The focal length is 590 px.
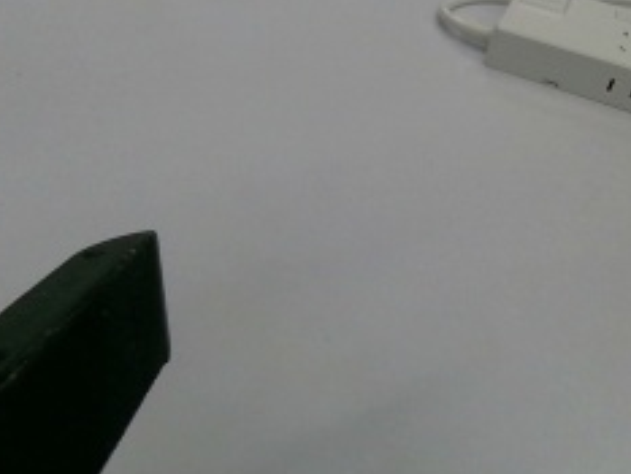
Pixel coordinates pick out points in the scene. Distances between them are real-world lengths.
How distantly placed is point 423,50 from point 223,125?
0.140m

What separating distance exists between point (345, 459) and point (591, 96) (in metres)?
0.251

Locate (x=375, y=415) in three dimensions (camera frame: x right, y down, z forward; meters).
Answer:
(0.018, 0.052, 0.174)

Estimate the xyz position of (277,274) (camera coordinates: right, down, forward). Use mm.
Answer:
(-13, 13, 210)

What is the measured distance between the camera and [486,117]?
0.965ft

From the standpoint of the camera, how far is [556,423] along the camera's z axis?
17.4cm

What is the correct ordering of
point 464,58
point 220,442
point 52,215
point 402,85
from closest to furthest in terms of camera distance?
point 220,442 < point 52,215 < point 402,85 < point 464,58

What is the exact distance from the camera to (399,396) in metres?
0.179

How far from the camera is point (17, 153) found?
0.248 meters

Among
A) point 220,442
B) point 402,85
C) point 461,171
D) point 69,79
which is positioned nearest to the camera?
point 220,442

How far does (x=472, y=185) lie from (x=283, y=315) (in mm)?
109

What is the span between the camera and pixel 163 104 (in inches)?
11.06

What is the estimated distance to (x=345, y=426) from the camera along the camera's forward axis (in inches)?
6.73

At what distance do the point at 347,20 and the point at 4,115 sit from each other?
0.199 metres

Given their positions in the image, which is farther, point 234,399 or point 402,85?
point 402,85

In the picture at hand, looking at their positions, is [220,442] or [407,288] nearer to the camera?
[220,442]

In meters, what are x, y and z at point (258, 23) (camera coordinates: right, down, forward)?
(-0.033, -0.127, 0.347)

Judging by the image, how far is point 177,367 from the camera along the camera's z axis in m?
0.182

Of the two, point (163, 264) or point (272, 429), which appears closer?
point (272, 429)

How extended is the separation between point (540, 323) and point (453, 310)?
3.1 cm

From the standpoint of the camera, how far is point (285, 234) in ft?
0.739

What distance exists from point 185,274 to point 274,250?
33 mm

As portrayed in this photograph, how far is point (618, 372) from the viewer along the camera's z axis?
18.9 cm
